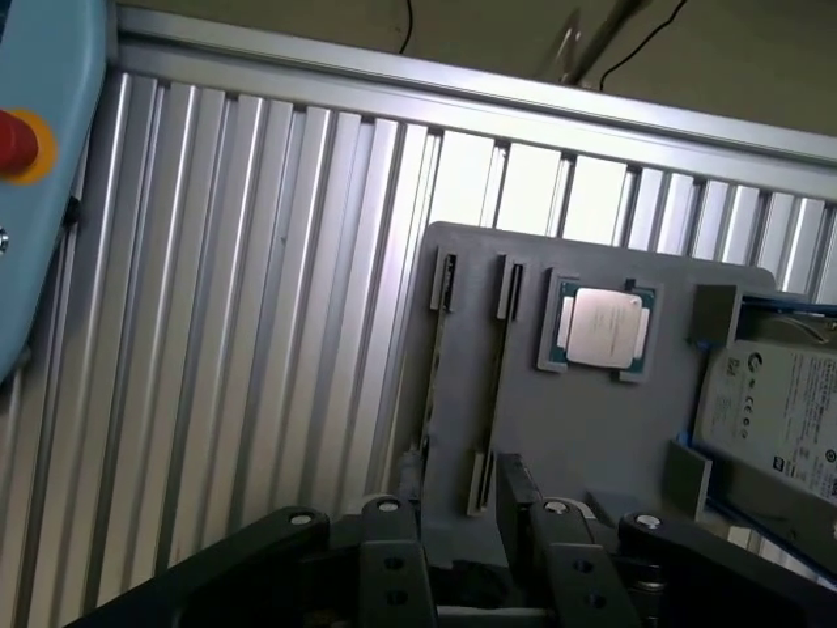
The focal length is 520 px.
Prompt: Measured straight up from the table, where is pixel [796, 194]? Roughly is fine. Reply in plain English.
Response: Pixel [796, 194] is 0cm above the table.

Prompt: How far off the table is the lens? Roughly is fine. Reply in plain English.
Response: The camera is 31cm above the table.

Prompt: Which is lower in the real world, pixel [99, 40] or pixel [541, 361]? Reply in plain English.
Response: The one that's lower is pixel [541, 361].

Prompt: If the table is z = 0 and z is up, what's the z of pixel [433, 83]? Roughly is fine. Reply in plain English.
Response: Measured up from the table, pixel [433, 83] is at 0cm.

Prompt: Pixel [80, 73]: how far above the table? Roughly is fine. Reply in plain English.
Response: Measured up from the table, pixel [80, 73] is at 4cm.

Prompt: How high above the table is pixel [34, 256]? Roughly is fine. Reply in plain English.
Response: Measured up from the table, pixel [34, 256] is at 4cm.

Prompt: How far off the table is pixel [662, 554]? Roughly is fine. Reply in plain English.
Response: Relative to the table, the height of pixel [662, 554] is 21cm.

